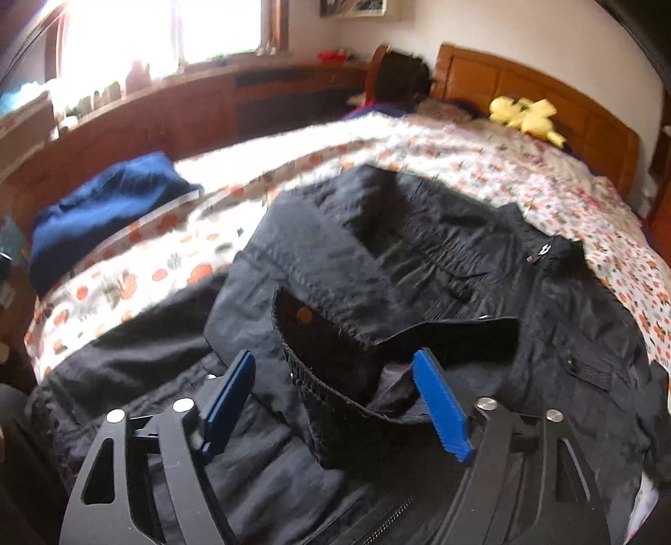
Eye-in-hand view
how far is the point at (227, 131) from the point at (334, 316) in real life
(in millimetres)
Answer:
approx. 1152 mm
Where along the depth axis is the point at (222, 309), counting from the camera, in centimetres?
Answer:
approx. 20.2 cm
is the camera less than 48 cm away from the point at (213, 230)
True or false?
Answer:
true
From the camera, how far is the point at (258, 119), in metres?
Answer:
approx. 1.038 m
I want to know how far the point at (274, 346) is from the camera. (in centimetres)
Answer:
approx. 17.8 cm
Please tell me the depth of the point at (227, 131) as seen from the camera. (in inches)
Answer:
approx. 37.5 in
